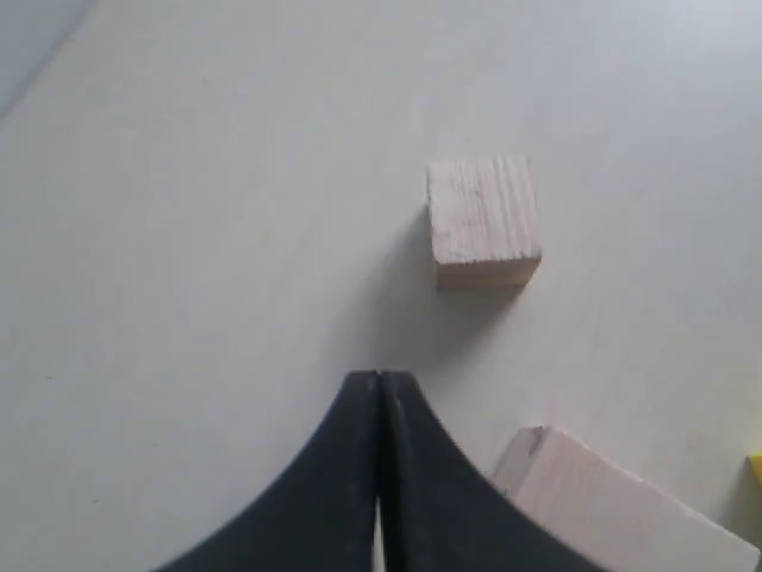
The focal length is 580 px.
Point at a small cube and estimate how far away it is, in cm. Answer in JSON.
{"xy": [482, 205], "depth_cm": 27.7}
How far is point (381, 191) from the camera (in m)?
0.336
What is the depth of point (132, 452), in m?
0.304
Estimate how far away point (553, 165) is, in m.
0.333
